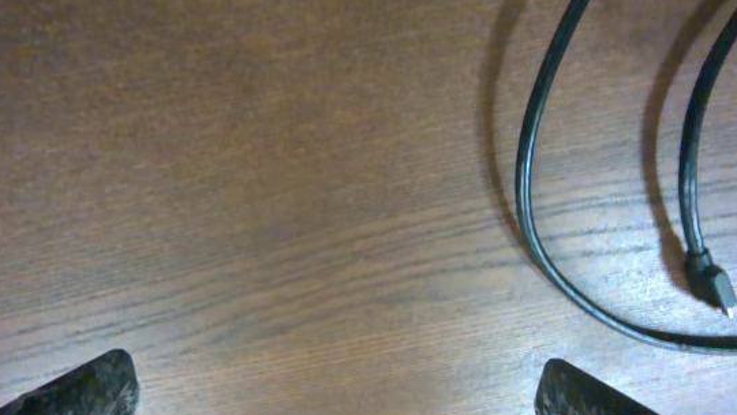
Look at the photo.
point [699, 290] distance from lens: 21cm.
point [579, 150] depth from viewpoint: 19cm.
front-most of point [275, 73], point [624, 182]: Point [275, 73].
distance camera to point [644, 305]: 21cm.
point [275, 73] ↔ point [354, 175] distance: 5cm.
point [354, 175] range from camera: 17cm.
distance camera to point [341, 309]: 19cm.
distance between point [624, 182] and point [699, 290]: 7cm.
